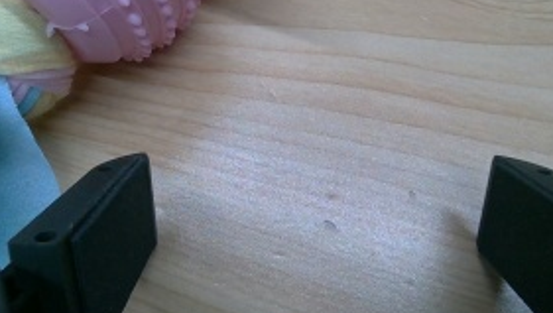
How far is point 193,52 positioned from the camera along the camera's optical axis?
0.425 ft

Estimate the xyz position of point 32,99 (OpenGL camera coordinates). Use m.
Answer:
(-0.058, 0.014, -0.103)

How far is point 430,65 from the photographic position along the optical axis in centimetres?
12.6

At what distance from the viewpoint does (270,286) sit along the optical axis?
97mm

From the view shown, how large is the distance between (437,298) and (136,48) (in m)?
0.093

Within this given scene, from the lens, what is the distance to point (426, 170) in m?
0.110

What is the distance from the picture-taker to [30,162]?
10.0cm

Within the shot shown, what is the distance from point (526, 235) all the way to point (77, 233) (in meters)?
0.075

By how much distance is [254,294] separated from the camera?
0.315ft

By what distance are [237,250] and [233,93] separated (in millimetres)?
45

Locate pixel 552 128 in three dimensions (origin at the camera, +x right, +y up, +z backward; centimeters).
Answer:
(7.5, 0.7, -11.5)

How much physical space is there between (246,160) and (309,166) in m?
0.016

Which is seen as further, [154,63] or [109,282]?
[154,63]

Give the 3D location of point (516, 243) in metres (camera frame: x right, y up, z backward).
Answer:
(0.044, -0.016, -0.078)

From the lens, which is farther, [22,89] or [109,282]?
[22,89]

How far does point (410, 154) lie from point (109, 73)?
88mm

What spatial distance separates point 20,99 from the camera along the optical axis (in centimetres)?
10.0

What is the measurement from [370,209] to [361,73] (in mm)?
42

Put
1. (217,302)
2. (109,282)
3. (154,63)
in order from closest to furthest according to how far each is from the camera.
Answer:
(109,282), (217,302), (154,63)

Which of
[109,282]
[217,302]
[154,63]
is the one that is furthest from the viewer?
[154,63]

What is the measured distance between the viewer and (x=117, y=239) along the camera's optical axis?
72 mm

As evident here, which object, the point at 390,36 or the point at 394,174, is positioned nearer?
the point at 394,174

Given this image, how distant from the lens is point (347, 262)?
0.325 feet
